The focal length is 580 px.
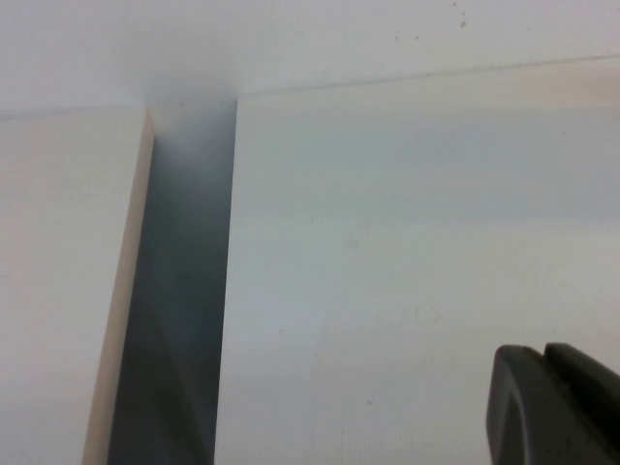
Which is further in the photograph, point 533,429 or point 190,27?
point 190,27

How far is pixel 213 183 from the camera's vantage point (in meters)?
0.71

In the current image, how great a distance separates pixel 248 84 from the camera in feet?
2.08

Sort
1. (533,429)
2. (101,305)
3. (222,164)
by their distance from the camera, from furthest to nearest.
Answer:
(222,164)
(101,305)
(533,429)

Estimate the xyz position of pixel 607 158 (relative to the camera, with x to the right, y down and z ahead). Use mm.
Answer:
(250, -68, 490)

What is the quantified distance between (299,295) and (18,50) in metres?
0.43

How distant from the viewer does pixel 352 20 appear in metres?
0.59

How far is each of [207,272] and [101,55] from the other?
1.031ft

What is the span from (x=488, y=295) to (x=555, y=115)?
25.4 centimetres

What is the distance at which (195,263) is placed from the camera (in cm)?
79.4

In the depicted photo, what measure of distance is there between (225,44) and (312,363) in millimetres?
384

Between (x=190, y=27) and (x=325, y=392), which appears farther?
(x=190, y=27)

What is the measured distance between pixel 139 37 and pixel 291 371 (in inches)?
16.32

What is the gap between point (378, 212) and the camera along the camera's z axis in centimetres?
46.1

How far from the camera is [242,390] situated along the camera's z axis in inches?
13.47

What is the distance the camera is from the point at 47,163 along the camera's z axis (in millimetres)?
576

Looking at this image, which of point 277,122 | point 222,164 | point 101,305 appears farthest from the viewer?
point 222,164

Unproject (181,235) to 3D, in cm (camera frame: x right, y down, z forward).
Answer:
(-16.3, -0.6, 76.5)

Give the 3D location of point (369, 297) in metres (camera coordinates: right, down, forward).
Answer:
(0.042, 0.039, 0.391)

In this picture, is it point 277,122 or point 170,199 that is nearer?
point 277,122

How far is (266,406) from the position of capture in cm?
33.3

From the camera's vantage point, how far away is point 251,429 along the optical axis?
1.059ft

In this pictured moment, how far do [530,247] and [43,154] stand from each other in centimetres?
46.3
